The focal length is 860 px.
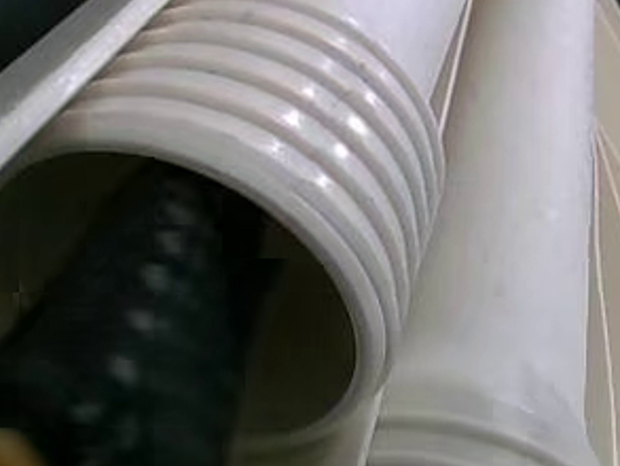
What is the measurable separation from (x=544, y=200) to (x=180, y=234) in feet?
0.233

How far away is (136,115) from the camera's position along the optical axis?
7.4 cm

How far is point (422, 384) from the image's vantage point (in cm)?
9.2

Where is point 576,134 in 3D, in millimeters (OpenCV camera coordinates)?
(46, -17, 141)

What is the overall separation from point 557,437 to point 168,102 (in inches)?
2.13

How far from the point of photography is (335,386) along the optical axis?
85 mm

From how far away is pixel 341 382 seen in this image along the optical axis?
85 mm

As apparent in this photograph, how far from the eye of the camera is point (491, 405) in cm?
9.2

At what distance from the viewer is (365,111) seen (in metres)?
0.080

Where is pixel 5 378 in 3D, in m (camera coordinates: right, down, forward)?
(-0.022, 0.010, 0.068)

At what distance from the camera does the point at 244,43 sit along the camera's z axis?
8.4 cm

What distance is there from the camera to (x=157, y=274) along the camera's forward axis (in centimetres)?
6.7

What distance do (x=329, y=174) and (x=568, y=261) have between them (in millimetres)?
57

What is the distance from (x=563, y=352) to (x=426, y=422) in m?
0.026

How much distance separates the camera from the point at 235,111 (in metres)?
0.073

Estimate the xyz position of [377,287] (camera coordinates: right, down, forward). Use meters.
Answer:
(0.006, 0.005, 0.078)

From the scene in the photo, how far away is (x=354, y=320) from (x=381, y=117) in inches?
0.75
